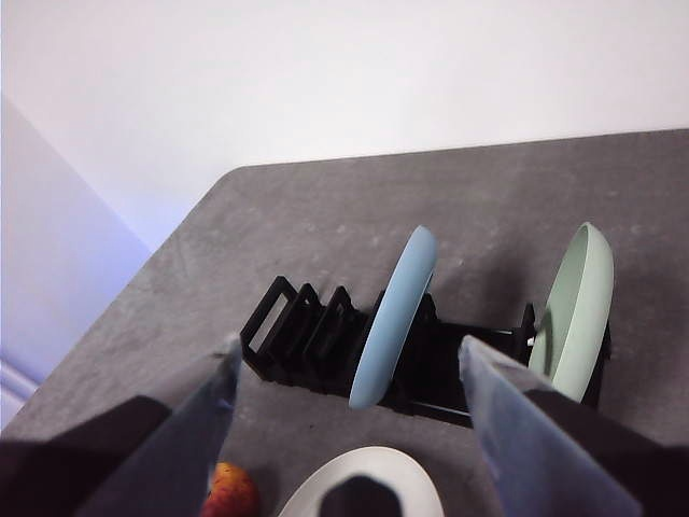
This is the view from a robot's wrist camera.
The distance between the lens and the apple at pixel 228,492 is 47.9 cm.
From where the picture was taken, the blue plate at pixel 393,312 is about 40.1 cm away.
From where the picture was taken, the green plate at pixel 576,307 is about 32.4 cm away.
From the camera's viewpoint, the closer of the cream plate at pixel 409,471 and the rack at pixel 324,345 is the cream plate.
